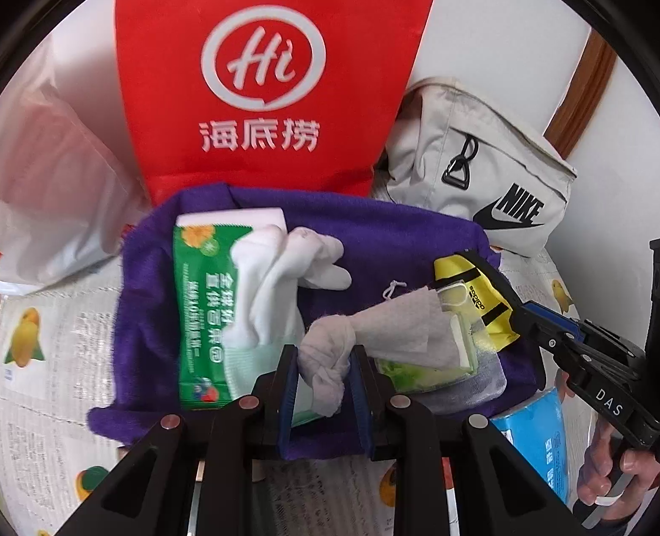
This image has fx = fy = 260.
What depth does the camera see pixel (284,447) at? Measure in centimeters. 6.4cm
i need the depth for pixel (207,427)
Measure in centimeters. 6.4cm
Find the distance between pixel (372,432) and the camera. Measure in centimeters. 6.6cm
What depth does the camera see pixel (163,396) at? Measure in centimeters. 12.7cm
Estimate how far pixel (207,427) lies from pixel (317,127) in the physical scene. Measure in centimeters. 20.6cm
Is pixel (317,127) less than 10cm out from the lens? no
